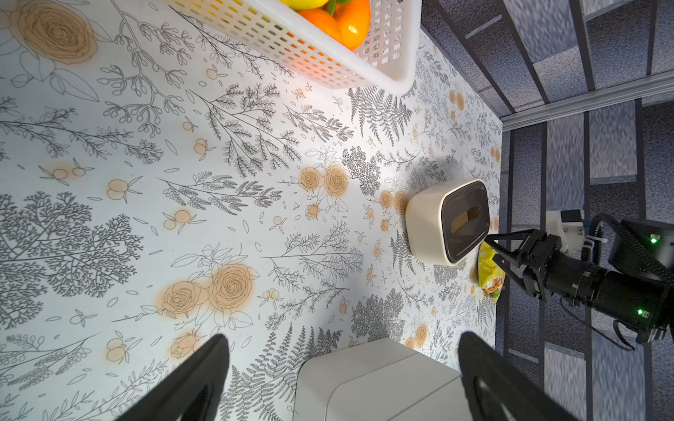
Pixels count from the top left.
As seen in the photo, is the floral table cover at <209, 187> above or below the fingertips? The floral table cover at <209, 187> appears above the fingertips in the photo.
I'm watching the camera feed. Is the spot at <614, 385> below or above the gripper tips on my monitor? The spot at <614, 385> appears below the gripper tips in the image.
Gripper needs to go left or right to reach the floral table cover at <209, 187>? That's left.
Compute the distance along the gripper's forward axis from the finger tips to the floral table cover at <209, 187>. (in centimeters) I'd say 15cm.
